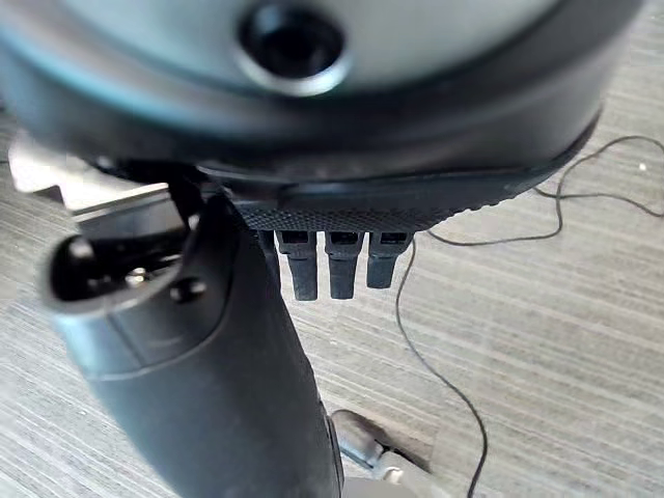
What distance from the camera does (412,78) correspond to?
0.045 metres

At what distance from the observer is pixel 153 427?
0.054 m

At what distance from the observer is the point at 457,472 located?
547mm

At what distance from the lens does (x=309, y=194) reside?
66 mm

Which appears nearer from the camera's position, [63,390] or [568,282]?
[568,282]

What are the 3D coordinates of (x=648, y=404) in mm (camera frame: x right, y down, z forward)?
(539, 245, 518)

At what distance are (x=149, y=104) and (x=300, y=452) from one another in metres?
0.082

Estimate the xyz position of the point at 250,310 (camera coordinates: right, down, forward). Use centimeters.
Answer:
(-1.6, 1.0, 6.1)

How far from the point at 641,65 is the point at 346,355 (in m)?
0.904

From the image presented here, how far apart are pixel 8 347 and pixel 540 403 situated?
49.84 inches

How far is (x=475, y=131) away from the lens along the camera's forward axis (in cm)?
5.3

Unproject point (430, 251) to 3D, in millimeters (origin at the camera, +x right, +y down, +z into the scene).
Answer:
(206, -17, 650)

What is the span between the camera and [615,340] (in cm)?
55.3

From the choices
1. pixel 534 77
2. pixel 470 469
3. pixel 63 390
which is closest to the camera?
pixel 534 77

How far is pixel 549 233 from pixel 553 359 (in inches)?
9.42

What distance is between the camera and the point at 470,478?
541 mm

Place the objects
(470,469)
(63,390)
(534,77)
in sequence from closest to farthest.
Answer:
(534,77) < (470,469) < (63,390)

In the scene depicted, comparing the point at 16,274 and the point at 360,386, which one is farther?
the point at 16,274

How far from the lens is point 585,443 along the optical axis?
0.523m

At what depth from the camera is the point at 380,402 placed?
0.596 m

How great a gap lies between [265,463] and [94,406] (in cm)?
90.8

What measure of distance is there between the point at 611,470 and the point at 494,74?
742mm

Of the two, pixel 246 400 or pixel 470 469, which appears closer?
pixel 246 400
